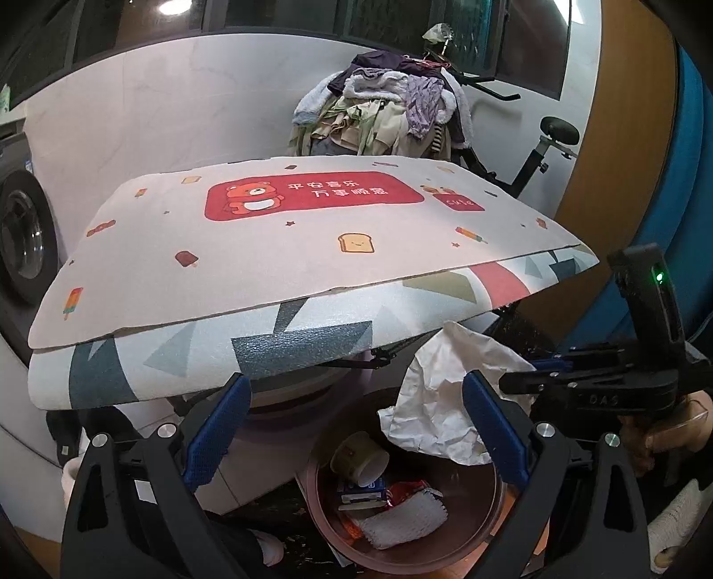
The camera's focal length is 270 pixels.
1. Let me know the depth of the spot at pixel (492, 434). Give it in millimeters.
83 millimeters
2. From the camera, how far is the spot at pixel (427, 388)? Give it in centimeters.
20.7 centimeters
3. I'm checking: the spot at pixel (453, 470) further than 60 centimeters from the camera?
no
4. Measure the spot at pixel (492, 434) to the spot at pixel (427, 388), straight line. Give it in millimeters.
126 millimeters
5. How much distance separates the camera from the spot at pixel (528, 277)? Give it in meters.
0.337 meters
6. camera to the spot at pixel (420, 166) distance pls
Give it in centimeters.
67.3 centimeters
